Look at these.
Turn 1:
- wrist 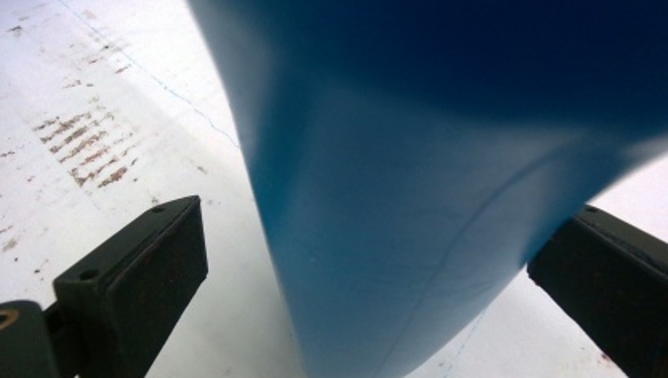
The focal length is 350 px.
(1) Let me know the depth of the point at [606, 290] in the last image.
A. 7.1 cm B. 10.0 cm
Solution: A.
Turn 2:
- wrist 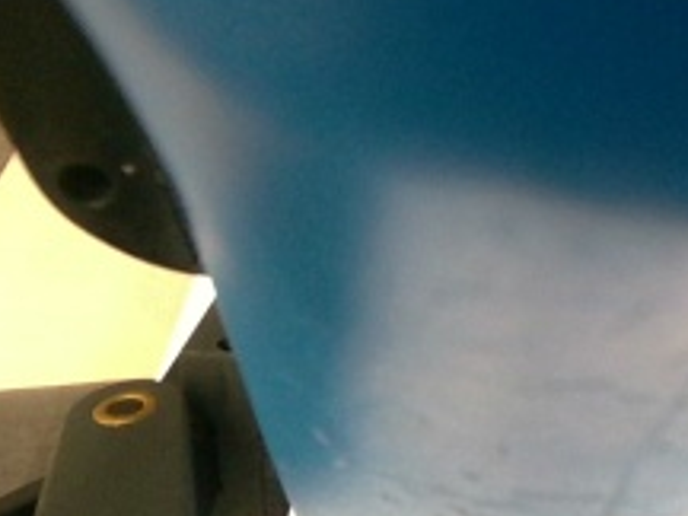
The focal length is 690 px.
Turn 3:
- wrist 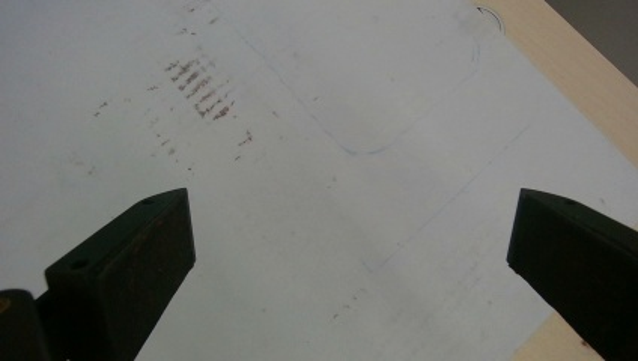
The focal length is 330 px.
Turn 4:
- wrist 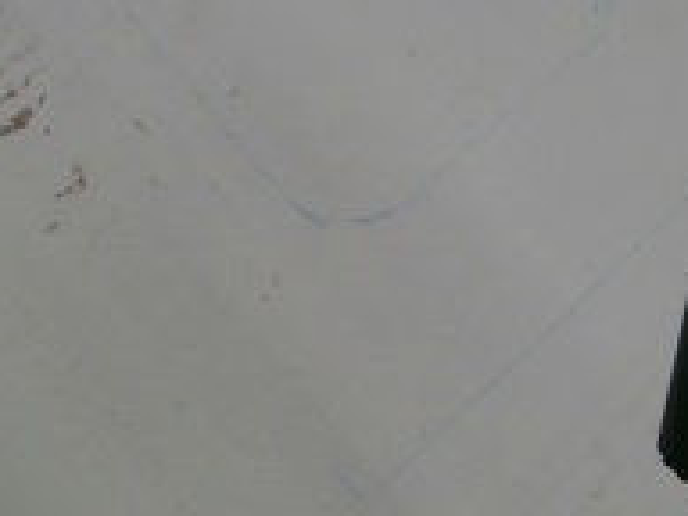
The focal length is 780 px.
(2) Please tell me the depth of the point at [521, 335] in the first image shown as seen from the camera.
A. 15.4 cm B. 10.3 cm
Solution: A.
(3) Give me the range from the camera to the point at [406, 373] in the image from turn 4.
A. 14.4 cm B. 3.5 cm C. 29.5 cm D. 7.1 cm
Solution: C.
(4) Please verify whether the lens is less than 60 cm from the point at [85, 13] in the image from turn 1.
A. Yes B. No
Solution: A.
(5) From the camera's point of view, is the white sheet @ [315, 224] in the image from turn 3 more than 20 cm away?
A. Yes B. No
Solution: A.
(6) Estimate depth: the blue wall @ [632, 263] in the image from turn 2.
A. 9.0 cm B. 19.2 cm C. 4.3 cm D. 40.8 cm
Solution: C.
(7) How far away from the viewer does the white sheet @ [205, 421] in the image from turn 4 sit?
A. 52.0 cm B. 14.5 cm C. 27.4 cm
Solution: C.
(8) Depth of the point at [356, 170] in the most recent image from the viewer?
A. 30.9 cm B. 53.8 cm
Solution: A.
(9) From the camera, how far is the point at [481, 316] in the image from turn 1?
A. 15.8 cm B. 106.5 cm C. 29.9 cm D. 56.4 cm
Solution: A.
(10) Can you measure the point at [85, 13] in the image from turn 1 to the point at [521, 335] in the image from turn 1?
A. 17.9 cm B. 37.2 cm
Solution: B.
